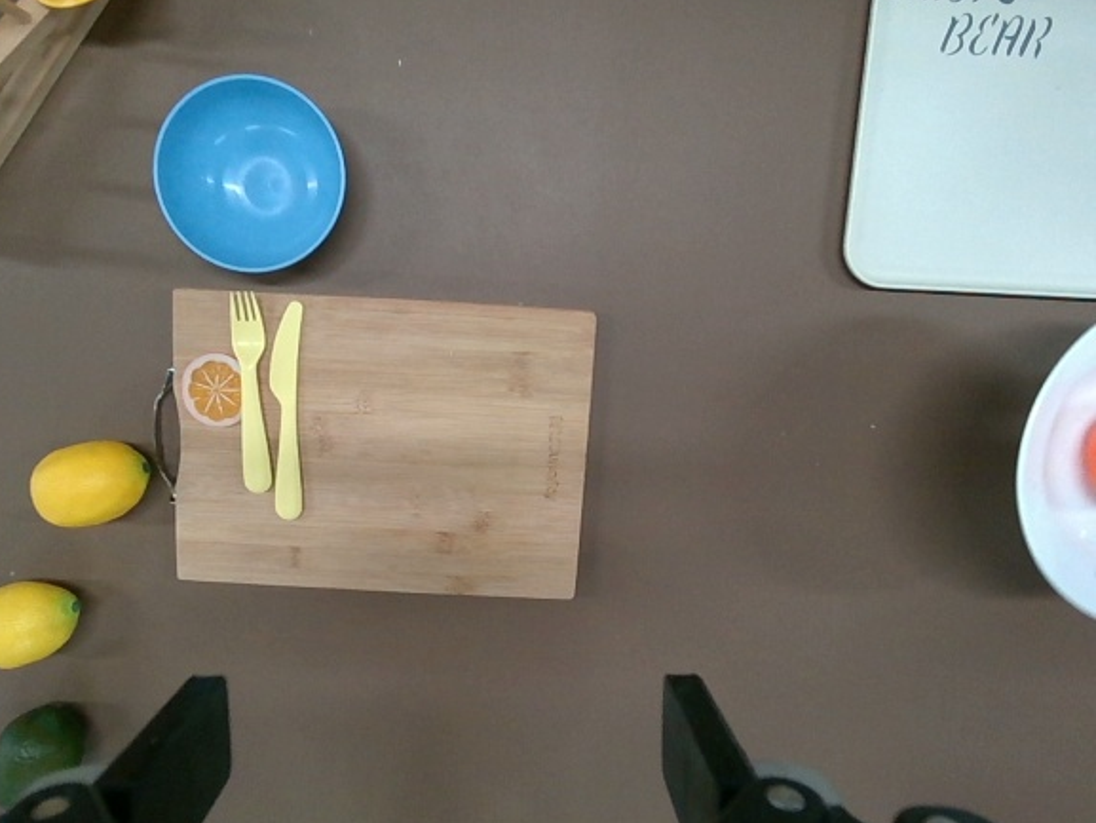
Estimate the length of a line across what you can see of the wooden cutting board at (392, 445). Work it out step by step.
True size ≈ 32.3 cm
Opposite edges: (181, 434), (585, 456)
Apparent size = √((585 - 181)² + (456 - 434)²) = 405 px
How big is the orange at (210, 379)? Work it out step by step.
True size ≈ 5.5 cm
Opposite edges: (210, 354), (210, 424)
Apparent size = 424 - 354 = 70 px
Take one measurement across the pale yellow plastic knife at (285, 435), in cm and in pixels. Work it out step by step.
True size ≈ 16.8 cm
Opposite edges: (285, 517), (287, 306)
Apparent size = √((287 - 285)² + (517 - 306)²) = 211 px
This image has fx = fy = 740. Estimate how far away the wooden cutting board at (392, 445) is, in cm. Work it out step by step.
Depth = focal length × true size / apparent size = 740 × 32.3 / 405 = 59.0 cm
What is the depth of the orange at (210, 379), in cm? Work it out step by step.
Depth = focal length × true size / apparent size = 740 × 5.5 / 70 = 58.1 cm
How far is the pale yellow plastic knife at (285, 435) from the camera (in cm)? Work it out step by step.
Depth = focal length × true size / apparent size = 740 × 16.8 / 211 = 58.9 cm
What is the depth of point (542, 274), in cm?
58.4
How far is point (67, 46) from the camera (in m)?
0.534
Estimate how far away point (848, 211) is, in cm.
58.0
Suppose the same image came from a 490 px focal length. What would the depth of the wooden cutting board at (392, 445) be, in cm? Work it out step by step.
Depth = focal length × true size / apparent size = 490 × 32.3 / 405 = 39.1 cm
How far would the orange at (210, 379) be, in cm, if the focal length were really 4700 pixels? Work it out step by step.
Depth = focal length × true size / apparent size = 4700 × 5.5 / 70 = 369.3 cm
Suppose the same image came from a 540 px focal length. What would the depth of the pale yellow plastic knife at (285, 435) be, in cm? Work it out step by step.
Depth = focal length × true size / apparent size = 540 × 16.8 / 211 = 43.0 cm
